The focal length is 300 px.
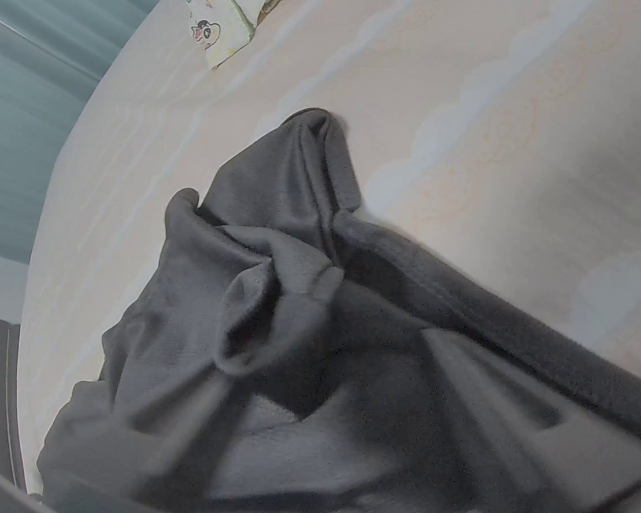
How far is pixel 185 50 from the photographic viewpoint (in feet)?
0.941

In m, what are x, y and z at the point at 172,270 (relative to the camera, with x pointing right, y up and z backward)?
(-0.086, -0.011, -0.167)

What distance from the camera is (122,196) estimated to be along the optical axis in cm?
27.2

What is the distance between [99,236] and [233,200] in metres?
0.263

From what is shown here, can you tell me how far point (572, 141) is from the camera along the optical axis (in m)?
0.070

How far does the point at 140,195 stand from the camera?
243mm

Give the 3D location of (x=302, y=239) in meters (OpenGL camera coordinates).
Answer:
(-0.007, 0.006, -0.120)

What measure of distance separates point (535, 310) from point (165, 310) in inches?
6.86

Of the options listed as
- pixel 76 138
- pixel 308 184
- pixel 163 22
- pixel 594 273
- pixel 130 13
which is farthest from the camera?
pixel 130 13

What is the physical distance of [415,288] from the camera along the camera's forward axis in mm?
92

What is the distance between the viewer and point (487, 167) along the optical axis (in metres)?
0.087

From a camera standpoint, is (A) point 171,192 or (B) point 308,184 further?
(A) point 171,192

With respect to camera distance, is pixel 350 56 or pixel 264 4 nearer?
pixel 350 56

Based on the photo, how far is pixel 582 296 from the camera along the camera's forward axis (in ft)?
0.215

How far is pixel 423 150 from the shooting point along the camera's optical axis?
0.101 m

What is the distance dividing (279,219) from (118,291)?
19.0 cm

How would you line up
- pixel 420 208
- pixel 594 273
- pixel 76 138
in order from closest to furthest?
pixel 594 273
pixel 420 208
pixel 76 138

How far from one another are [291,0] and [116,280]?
0.275 m

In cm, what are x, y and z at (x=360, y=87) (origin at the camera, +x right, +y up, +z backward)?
(1.8, 7.8, -12.4)

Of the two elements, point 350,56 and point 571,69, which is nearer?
point 571,69

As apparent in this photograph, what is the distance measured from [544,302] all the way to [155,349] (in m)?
0.175

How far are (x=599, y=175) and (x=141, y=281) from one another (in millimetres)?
257

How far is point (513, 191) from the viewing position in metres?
0.081
